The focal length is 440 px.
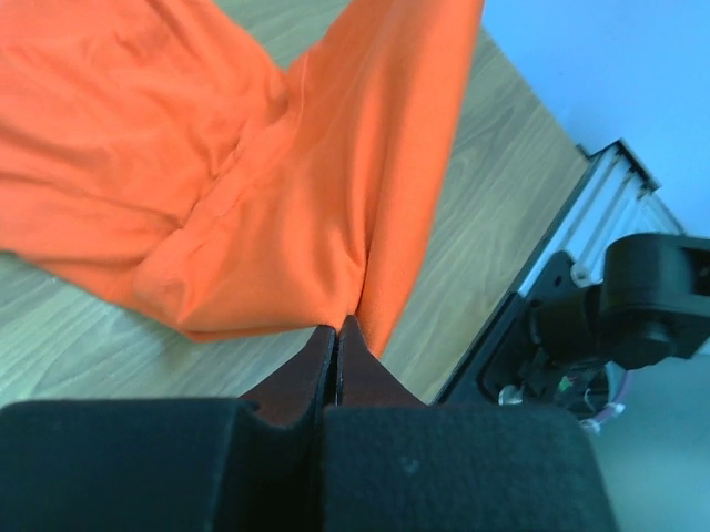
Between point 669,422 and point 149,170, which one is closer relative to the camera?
point 149,170

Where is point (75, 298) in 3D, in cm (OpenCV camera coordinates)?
(-15.7, 1.5, 24.0)

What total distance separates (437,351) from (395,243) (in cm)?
22.1

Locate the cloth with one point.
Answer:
(277, 188)

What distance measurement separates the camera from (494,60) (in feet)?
1.71

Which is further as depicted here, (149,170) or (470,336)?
(470,336)

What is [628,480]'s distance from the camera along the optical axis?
16.17 inches

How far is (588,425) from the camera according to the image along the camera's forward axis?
1.327 ft

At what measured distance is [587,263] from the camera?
48.5 cm

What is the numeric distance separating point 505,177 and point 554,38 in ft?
0.77

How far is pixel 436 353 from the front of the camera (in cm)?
34.8

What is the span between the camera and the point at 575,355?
1.193 ft

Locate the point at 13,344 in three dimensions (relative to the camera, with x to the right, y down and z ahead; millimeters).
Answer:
(-177, 37, 220)

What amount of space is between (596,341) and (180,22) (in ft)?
1.28

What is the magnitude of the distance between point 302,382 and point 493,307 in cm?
33.4

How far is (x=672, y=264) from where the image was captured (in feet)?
0.97

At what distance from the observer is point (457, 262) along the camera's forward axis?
390mm

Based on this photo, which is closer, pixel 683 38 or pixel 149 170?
pixel 149 170
